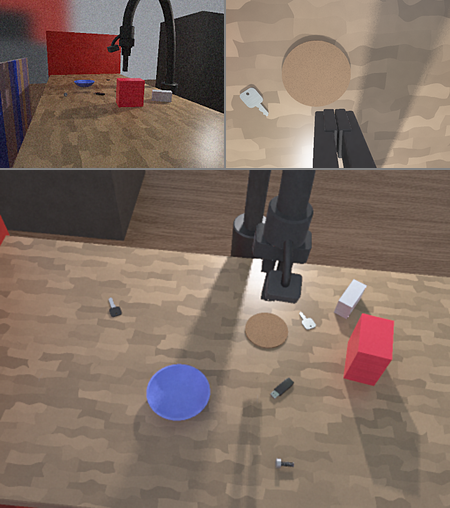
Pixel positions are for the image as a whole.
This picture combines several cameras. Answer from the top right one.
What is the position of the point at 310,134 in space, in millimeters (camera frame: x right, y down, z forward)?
(-41, 73, 219)

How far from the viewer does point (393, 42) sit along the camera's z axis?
19.1 centimetres

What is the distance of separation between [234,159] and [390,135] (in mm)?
238

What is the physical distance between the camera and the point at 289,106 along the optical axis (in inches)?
7.82

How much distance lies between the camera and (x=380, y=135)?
238mm

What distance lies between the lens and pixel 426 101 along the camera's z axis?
0.750ft

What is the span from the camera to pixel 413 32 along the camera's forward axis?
0.625 feet

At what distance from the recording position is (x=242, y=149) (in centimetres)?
21.0

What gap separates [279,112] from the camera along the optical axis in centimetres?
19.9

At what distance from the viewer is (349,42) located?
18.2 cm

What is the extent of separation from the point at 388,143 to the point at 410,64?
0.411ft

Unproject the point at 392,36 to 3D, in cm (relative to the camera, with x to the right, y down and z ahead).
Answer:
(6.3, -5.7, 18.8)
